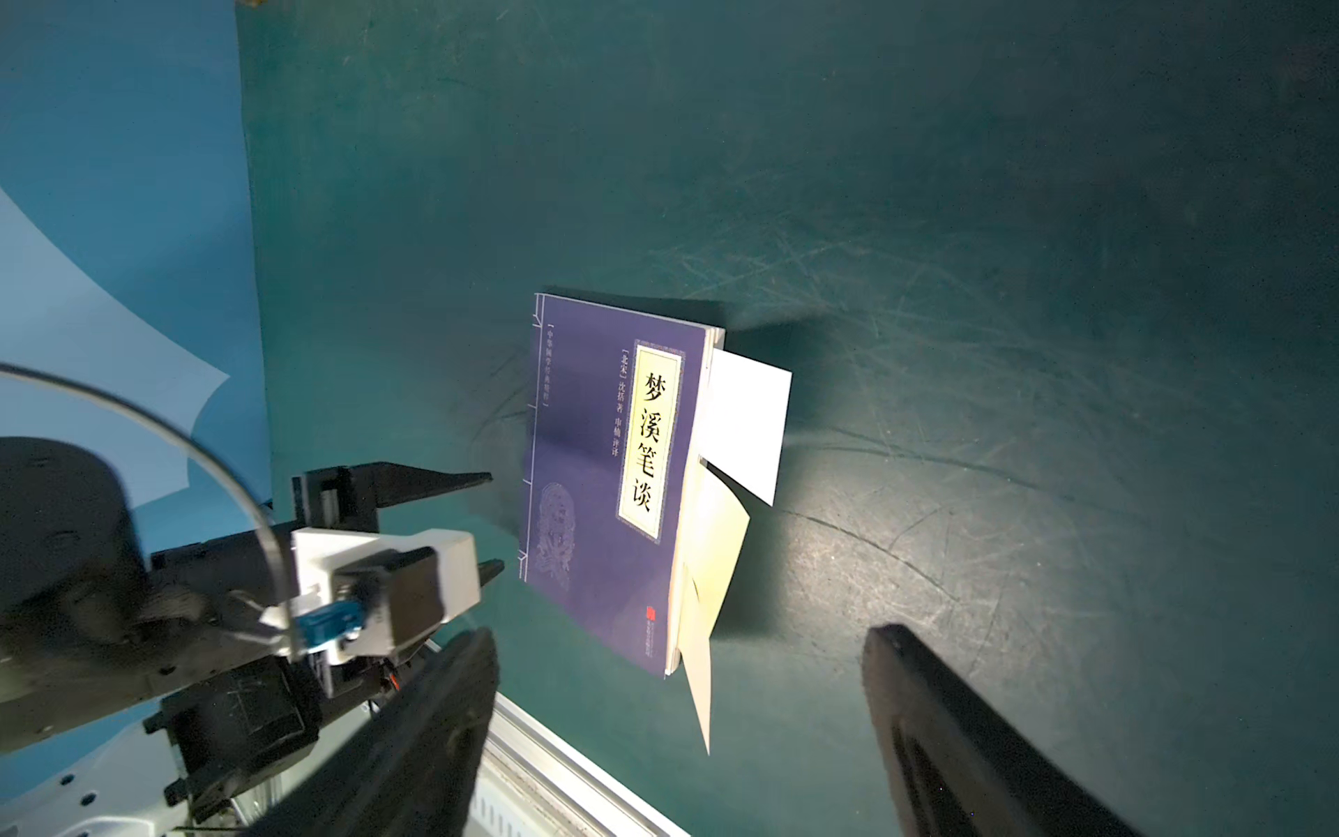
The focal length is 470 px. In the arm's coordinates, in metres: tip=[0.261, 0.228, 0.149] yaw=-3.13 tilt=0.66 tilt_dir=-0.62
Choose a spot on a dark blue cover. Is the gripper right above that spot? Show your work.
Dark blue cover: at (593, 562)
Where the gripper would land: (832, 498)
Error right in the picture ≈ -0.135 m
Error up in the picture ≈ -0.056 m
Picture right, in the arm's axes = (cos(yaw), sin(yaw)) = (cos(-3.13), sin(-3.13)) = (-1.000, -0.012)
Picture up, in the arm's axes = (-sin(yaw), cos(yaw)) = (0.012, -1.000)
Move = error right * picture right + error up * picture up = -0.135 * (-1.000, -0.012) + (-0.056) * (0.012, -1.000) = (0.134, 0.058) m
Target = tip + move = (0.261, 0.228) + (0.134, 0.058) = (0.395, 0.286) m
Length of the move = sqrt(0.134^2 + 0.058^2) = 0.146 m
Lined up (within 0.02 m)? 0.146 >= 0.02, so no
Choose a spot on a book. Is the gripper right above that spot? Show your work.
Book: at (634, 524)
Where the gripper would land: (832, 498)
Error right in the picture ≈ -0.102 m
Error up in the picture ≈ -0.028 m
Picture right, in the arm's axes = (cos(yaw), sin(yaw)) = (cos(-3.13), sin(-3.13)) = (-1.000, -0.012)
Picture up, in the arm's axes = (-sin(yaw), cos(yaw)) = (0.012, -1.000)
Move = error right * picture right + error up * picture up = -0.102 * (-1.000, -0.012) + (-0.028) * (0.012, -1.000) = (0.102, 0.029) m
Target = tip + move = (0.261, 0.228) + (0.102, 0.029) = (0.363, 0.257) m
Length of the move = sqrt(0.102^2 + 0.029^2) = 0.106 m
Lined up (within 0.02 m)? 0.106 >= 0.02, so no
